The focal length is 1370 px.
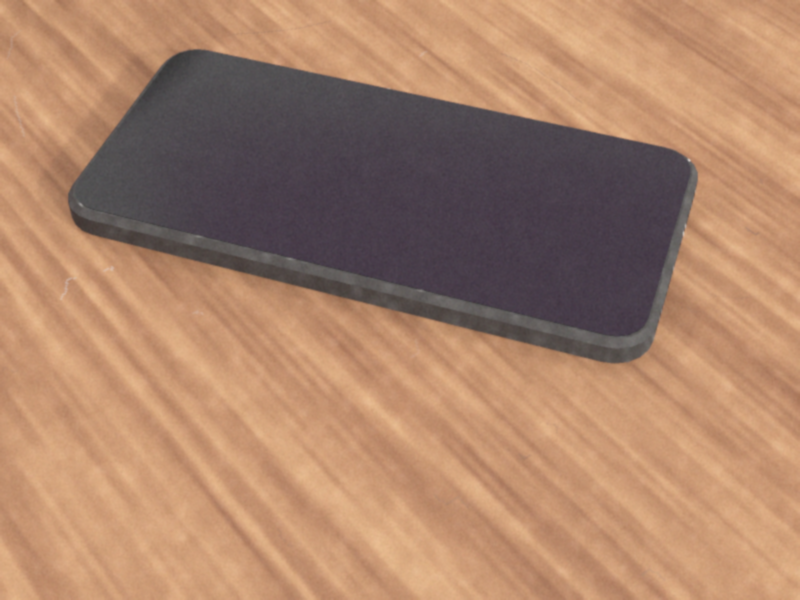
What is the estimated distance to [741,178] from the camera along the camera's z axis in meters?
0.337

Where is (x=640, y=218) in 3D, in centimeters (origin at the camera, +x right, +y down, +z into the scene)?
(5.6, -1.9, 31.6)

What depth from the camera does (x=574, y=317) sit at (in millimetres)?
295

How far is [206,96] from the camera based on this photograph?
346mm

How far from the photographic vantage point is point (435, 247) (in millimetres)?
309

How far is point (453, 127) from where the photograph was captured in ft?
1.108

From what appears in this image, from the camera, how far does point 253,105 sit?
344 mm

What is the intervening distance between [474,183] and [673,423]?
7.7 cm

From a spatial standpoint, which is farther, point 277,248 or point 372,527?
point 277,248

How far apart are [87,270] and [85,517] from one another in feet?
0.225

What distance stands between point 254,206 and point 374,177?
0.030 metres

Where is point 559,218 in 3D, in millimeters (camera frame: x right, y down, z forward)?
(37, -19, 316)

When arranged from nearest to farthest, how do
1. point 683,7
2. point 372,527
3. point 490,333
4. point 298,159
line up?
point 372,527, point 490,333, point 298,159, point 683,7

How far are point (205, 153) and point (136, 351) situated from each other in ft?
0.190

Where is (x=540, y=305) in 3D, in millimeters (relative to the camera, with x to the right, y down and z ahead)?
(31, 1, 297)

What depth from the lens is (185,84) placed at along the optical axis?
0.350 m

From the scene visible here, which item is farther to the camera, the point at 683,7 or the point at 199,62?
the point at 683,7

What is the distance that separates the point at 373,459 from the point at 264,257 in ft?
0.187

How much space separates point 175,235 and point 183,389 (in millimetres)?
40

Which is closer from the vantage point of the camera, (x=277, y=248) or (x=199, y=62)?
(x=277, y=248)

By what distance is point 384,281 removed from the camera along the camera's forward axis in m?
0.302

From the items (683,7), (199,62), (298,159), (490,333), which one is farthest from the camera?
(683,7)

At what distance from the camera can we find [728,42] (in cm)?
37.5
